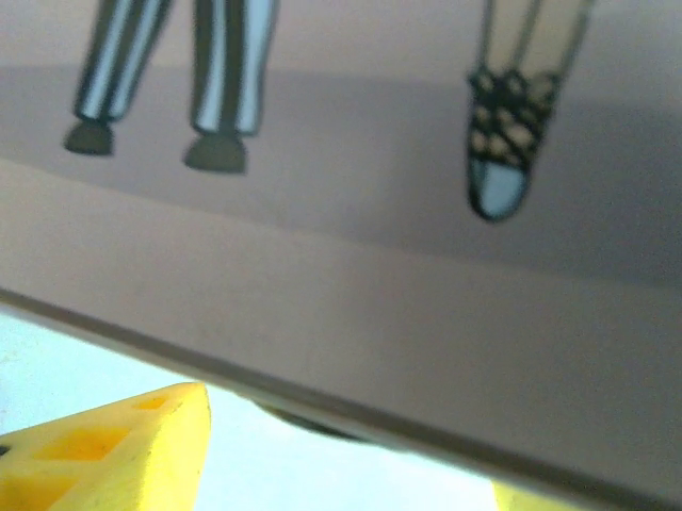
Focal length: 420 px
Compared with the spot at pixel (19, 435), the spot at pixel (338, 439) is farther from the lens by 5 cm.
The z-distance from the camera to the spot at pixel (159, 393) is 8 cm.
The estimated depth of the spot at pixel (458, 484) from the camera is 11 cm.
